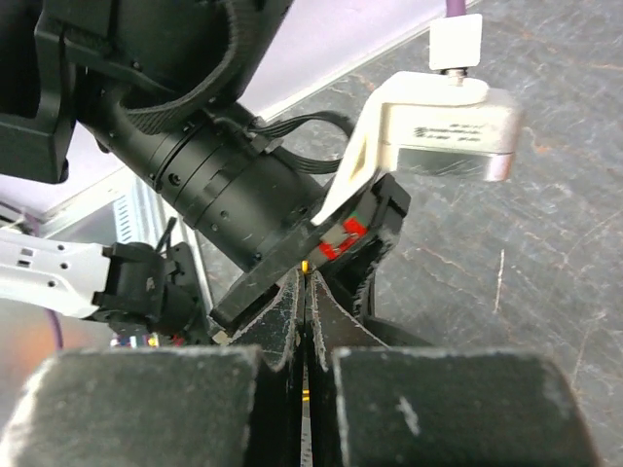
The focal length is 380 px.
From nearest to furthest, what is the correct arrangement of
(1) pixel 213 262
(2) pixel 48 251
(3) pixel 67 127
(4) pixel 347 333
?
(4) pixel 347 333 < (3) pixel 67 127 < (2) pixel 48 251 < (1) pixel 213 262

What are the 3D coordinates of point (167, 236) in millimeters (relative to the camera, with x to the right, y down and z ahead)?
(-209, 4, 560)

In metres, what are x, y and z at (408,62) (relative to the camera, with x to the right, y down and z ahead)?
(0.143, -0.249, 0.550)

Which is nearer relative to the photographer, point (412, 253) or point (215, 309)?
point (215, 309)

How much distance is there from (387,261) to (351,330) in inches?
14.21

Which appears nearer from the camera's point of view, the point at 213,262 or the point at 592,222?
the point at 592,222

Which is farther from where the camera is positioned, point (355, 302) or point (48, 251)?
point (48, 251)

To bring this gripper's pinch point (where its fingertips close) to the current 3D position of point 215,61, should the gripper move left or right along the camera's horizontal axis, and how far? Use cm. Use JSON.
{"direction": "left", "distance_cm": 3.1}

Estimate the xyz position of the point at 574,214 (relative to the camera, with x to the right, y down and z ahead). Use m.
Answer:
(0.276, -0.020, 0.392)

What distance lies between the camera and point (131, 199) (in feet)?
2.06

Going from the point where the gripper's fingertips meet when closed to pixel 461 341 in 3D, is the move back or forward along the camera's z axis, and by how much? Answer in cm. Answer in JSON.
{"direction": "forward", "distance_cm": 23.1}

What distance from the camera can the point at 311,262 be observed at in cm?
15.3

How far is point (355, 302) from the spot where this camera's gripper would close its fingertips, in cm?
3.4

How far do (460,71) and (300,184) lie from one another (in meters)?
0.08

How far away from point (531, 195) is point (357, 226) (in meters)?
0.36

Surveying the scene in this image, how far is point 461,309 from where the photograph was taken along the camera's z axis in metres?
0.39

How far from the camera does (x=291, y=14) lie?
1.802 ft

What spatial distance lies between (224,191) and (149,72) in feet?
0.17

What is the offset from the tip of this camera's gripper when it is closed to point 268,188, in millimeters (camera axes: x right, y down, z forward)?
(-16, -38, 15)

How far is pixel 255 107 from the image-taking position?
2.146ft

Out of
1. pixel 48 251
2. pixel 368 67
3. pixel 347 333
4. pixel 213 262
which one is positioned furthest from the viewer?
pixel 368 67

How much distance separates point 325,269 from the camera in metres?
0.15

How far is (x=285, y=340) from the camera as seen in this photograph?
0.274 feet

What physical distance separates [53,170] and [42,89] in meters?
0.03

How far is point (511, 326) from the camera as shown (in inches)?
14.57

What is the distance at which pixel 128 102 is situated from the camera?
15.4cm

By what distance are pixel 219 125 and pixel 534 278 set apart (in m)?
0.35
